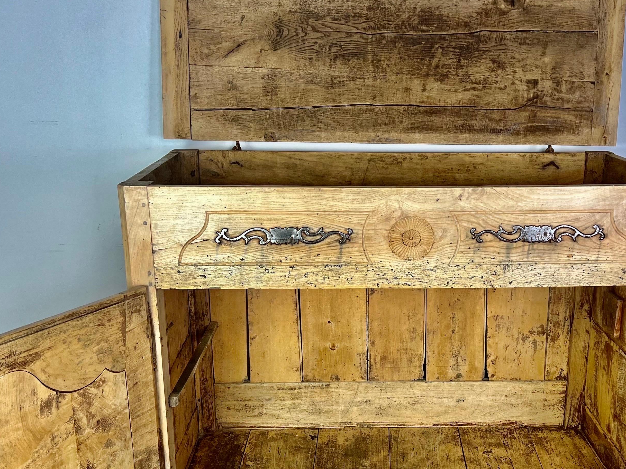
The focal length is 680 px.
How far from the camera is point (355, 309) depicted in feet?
6.68

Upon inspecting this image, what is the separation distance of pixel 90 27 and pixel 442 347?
1.38 meters

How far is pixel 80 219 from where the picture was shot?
7.01 feet

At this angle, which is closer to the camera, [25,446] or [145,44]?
[25,446]

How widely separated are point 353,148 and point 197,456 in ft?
3.27

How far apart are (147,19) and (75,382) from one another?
3.70 ft

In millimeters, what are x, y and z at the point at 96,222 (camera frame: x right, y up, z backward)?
(-650, 32, -2135)

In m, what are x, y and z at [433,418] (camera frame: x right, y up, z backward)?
(0.38, -0.58, -2.06)

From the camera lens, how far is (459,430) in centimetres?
201

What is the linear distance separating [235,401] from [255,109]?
89 cm

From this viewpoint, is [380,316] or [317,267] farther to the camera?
[380,316]

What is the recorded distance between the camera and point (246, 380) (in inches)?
82.7

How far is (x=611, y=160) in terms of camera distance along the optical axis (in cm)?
191

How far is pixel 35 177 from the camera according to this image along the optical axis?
2.12m

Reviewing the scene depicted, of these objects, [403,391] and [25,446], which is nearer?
[25,446]

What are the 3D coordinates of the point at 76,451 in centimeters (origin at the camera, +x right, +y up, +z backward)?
(-46, -42, -134)

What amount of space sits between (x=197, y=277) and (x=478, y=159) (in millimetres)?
960

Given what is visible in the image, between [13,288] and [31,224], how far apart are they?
21 centimetres

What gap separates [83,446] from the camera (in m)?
1.35

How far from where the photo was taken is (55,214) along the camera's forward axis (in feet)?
7.01

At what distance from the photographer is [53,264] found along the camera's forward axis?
2.16m
